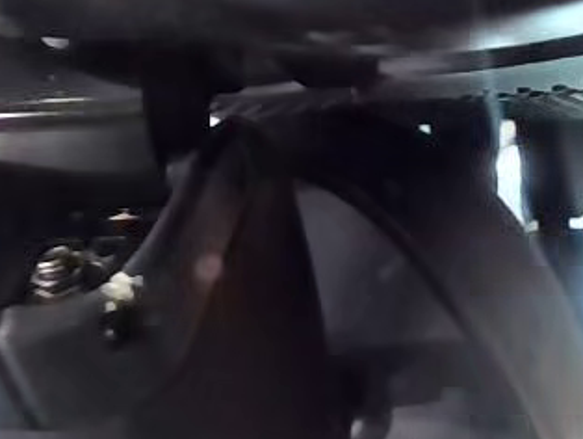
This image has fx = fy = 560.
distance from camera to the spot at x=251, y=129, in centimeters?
Roughly 8.2 centimeters from the viewpoint.

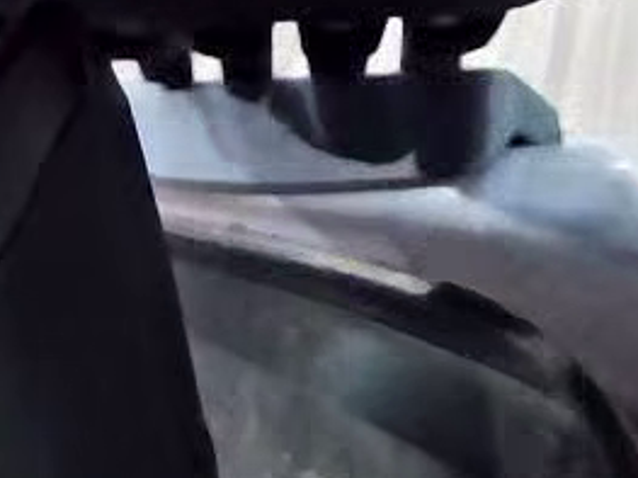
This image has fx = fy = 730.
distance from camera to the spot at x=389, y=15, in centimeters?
Roughly 7.8 centimeters from the viewpoint.

